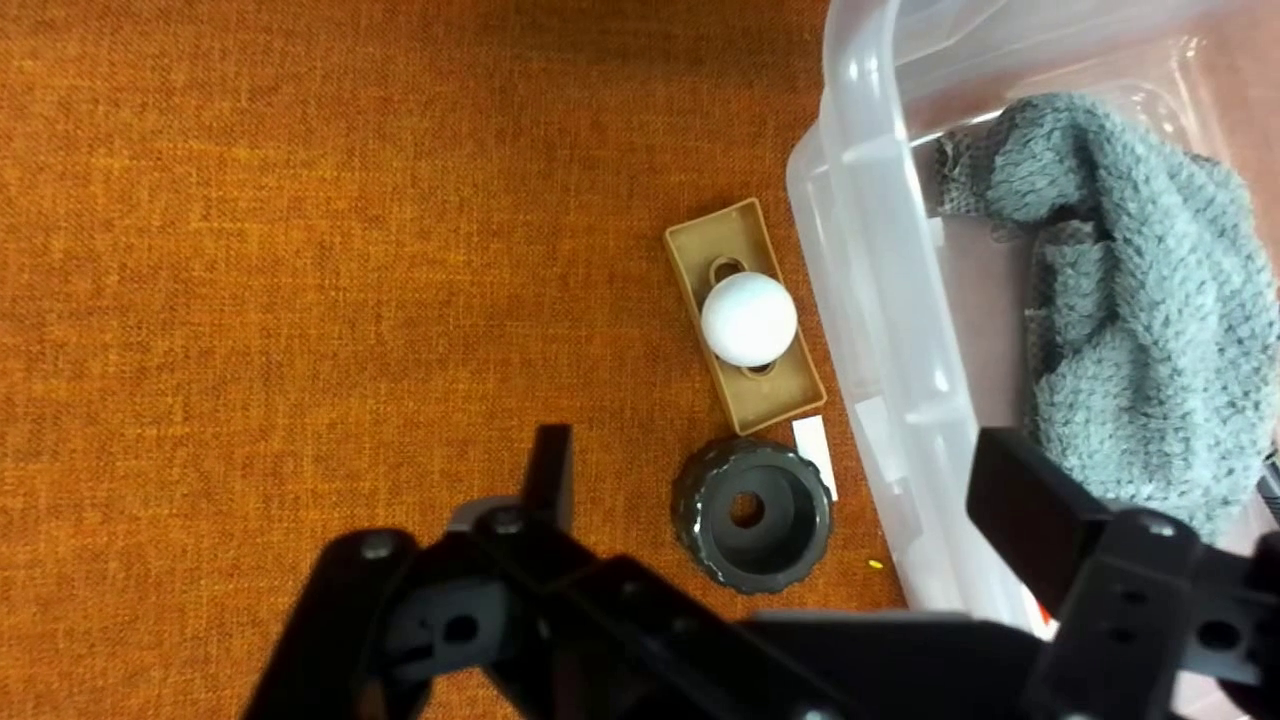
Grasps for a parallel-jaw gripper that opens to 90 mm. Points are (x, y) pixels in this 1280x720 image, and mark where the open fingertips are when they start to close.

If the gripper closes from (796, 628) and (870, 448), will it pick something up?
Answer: No

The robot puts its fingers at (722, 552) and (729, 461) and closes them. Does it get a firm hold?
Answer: No

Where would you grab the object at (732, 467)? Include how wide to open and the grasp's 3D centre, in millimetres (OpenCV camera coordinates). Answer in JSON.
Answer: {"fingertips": [[686, 588], [801, 425]], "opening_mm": 83, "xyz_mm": [44, 60, 308]}

